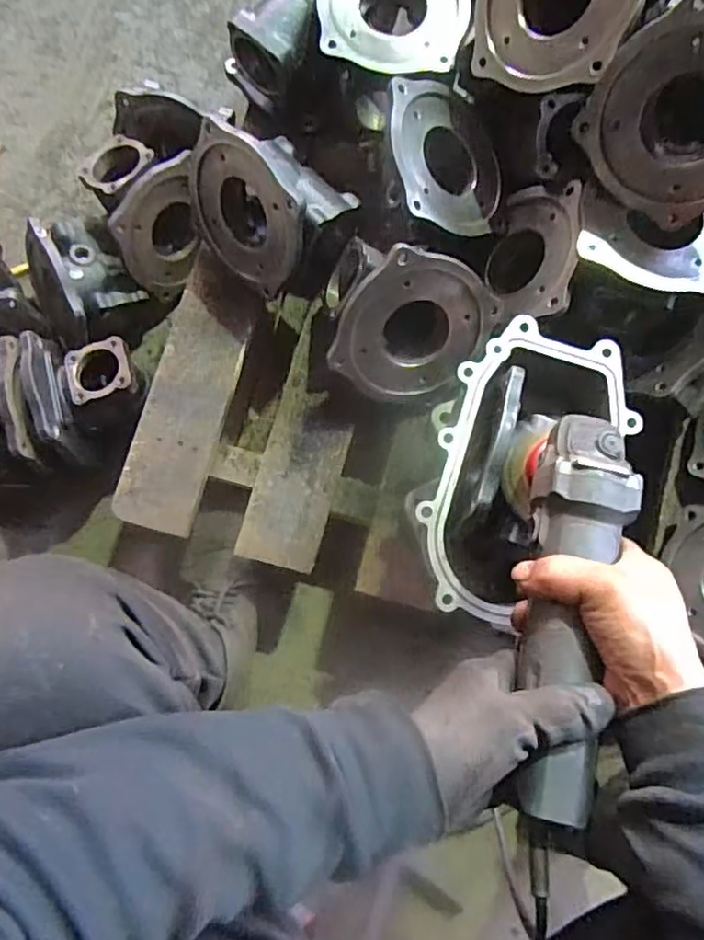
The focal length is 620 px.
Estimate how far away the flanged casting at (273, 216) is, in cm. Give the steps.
Endpoints: (204, 117), (341, 214)
True size ≈ 19.0 cm
Apparent size = √((341 - 204)² + (214 - 117)²) = 168 px
Distance from the camera = focal length · true size / apparent size = 620 · 19.0 / 168 = 70.1 cm
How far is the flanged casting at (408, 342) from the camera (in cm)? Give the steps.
Endpoints: (469, 268), (357, 391)
True size ≈ 18.4 cm
Apparent size = √((469 - 357)² + (391 - 268)²) = 166 px
Distance from the camera = focal length · true size / apparent size = 620 · 18.4 / 166 = 68.7 cm
